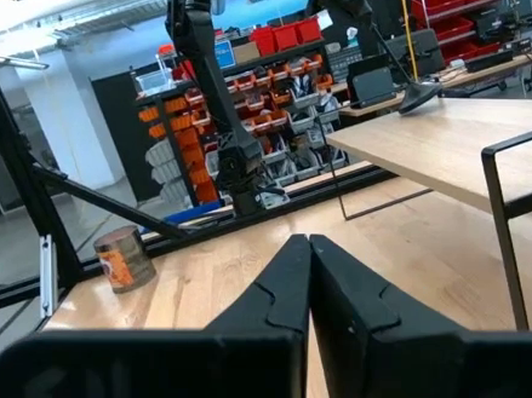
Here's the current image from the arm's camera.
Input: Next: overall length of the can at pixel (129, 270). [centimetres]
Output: Roughly 10.1 centimetres.
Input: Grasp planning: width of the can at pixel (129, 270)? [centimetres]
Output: Roughly 6.9 centimetres.
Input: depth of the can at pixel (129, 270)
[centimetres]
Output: Roughly 64.0 centimetres.
